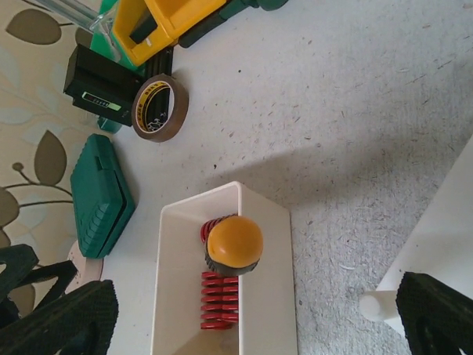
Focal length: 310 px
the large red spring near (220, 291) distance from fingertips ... 20 cm
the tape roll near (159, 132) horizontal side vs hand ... left
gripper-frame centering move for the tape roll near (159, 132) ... 14 cm left, then 6 cm down
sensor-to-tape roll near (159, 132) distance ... 44 cm
